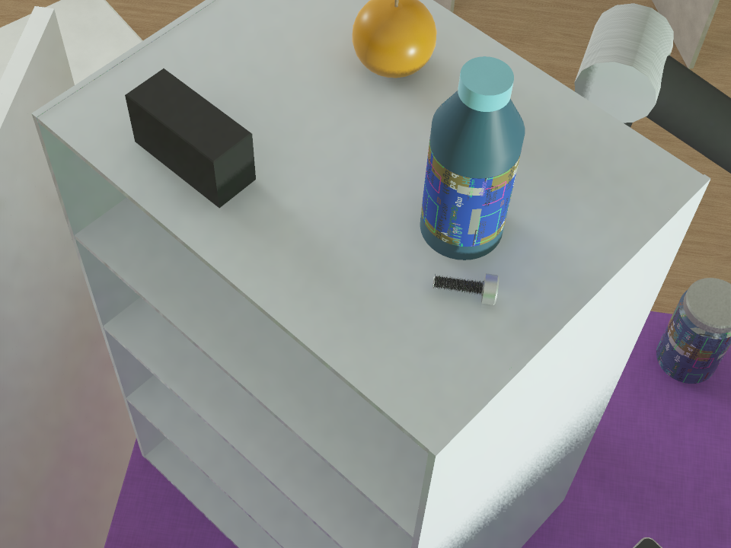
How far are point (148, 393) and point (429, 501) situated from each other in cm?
49.8

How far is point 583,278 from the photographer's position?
2.312ft

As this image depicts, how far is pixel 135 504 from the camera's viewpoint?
1200 millimetres

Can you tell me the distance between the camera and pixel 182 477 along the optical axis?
3.982 ft

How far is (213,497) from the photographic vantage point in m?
1.202

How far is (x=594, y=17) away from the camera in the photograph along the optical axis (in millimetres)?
2987

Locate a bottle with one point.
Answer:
[472,162]

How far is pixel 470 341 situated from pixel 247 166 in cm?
18.7

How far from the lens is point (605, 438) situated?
126.2 centimetres

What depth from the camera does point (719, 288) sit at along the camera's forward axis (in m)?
1.228

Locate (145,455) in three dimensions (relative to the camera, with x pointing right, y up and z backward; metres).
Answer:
(-0.246, -0.202, -1.226)

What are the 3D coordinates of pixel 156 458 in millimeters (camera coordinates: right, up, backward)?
(-233, -206, -1226)

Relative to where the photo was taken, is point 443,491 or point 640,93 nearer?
point 443,491

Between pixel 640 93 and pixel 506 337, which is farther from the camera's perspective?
pixel 640 93

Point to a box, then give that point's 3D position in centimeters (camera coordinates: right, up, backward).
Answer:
(192,137), at (-11.0, 8.7, -69.9)

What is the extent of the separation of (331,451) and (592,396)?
0.264 m

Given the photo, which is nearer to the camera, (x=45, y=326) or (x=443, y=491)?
(x=443, y=491)

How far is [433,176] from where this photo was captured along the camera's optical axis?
66.2 centimetres

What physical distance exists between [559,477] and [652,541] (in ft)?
0.597
